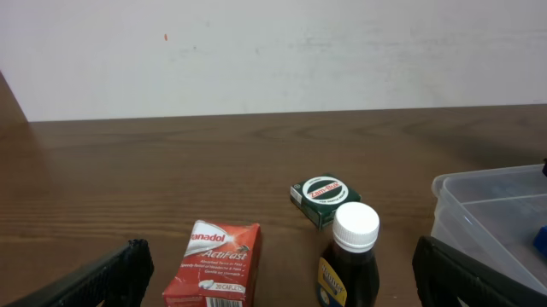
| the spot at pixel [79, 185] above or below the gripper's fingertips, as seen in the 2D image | Above. |
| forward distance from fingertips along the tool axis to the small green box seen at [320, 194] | 213 mm. |
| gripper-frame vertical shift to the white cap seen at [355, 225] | 50 mm down. |
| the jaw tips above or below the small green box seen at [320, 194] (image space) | Below. |
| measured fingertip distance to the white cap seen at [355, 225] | 103 mm. |
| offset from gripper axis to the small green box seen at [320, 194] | 54 mm right, then 122 mm down. |
